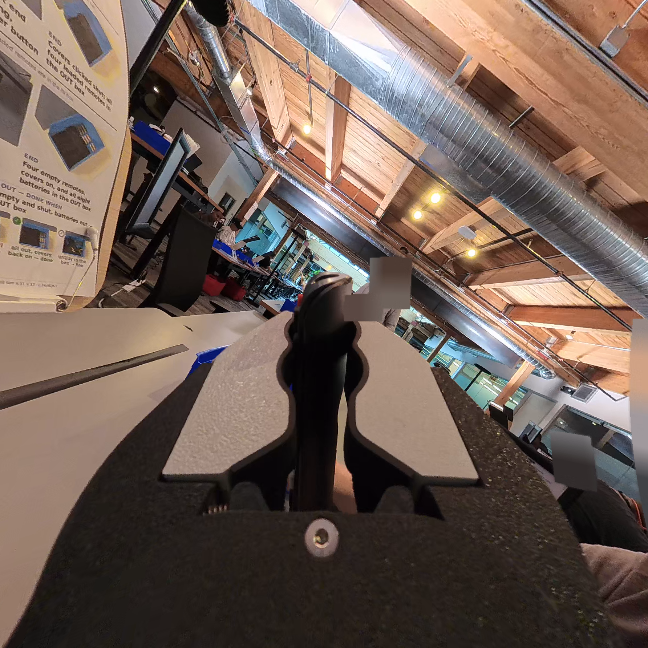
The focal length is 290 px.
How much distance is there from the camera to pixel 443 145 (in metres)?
2.39

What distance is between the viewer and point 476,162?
2.34 metres

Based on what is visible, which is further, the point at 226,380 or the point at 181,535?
the point at 226,380

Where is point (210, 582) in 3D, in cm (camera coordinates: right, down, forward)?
(-1.7, 3.9, 4.3)

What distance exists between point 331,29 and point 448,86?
3.098ft

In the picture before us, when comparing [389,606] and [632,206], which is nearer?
[389,606]

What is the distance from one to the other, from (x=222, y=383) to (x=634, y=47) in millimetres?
3048

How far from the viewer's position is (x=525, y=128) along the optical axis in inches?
112.71

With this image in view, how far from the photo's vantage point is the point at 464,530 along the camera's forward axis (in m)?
0.05

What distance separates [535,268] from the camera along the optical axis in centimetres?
441.9

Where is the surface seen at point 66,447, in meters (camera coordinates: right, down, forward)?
(-0.283, 0.137, 0.318)

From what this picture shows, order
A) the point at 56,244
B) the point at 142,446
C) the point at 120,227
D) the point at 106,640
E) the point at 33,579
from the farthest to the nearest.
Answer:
the point at 120,227
the point at 56,244
the point at 33,579
the point at 142,446
the point at 106,640

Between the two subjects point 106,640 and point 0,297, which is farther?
point 0,297

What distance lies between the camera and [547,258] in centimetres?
426.7

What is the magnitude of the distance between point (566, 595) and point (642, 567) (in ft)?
1.60

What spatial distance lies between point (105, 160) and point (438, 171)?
293.8 centimetres

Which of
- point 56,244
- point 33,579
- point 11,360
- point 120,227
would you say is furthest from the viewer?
point 120,227

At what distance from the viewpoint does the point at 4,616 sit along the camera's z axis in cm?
18.9

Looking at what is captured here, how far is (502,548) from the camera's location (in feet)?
0.17

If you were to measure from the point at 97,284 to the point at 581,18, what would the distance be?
2.92 m

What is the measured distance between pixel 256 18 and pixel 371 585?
512.1 centimetres

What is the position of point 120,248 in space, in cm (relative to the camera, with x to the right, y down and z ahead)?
(-267.9, -98.2, 388.4)

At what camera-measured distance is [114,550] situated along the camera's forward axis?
49mm
